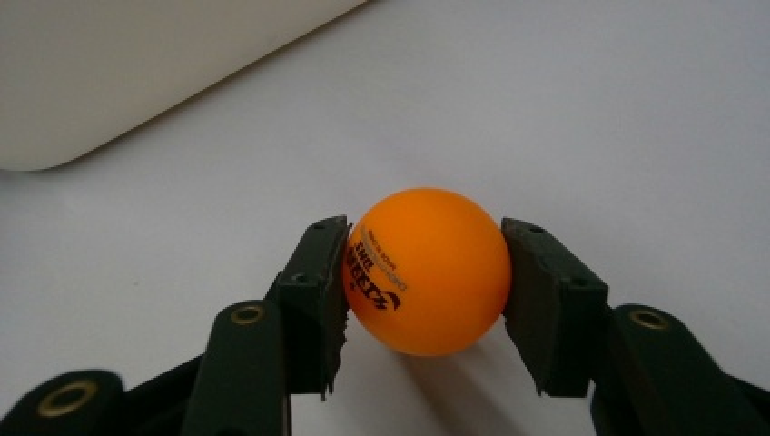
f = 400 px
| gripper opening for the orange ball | 3.1 centimeters |
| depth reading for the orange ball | 6.7 centimeters |
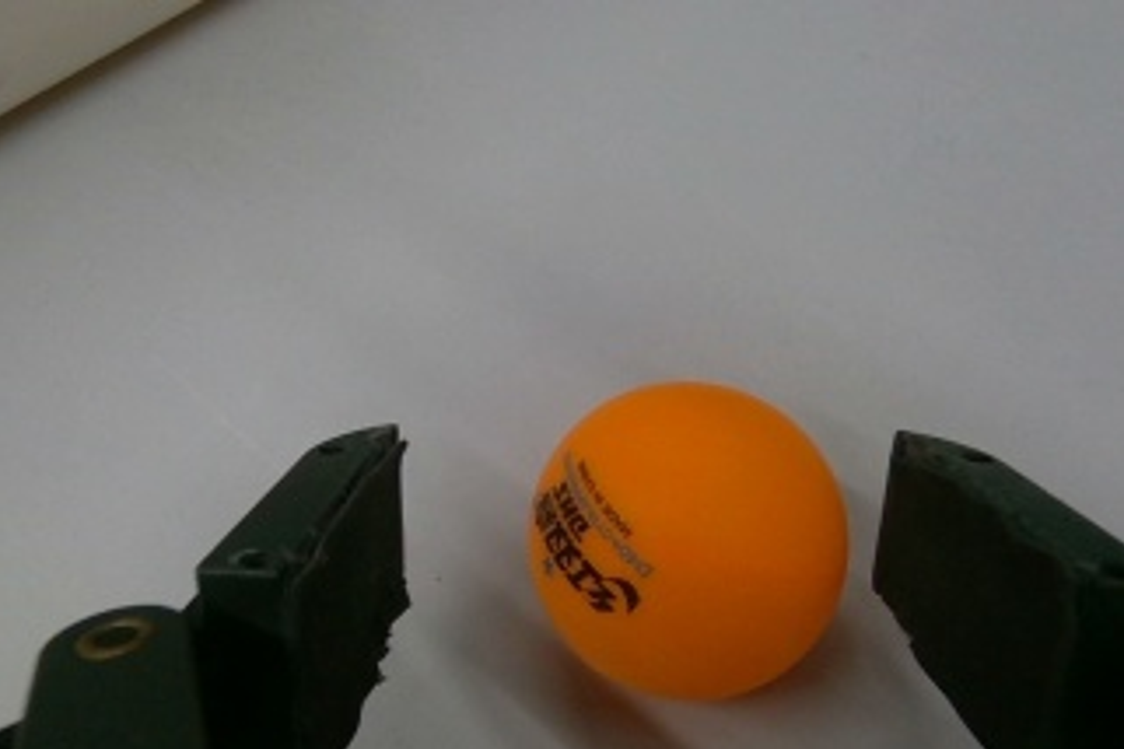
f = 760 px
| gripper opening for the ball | 3.7 centimeters |
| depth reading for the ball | 8.3 centimeters |
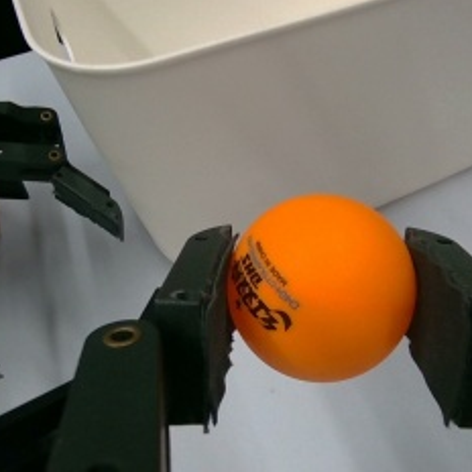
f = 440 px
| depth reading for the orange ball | 6.6 centimeters |
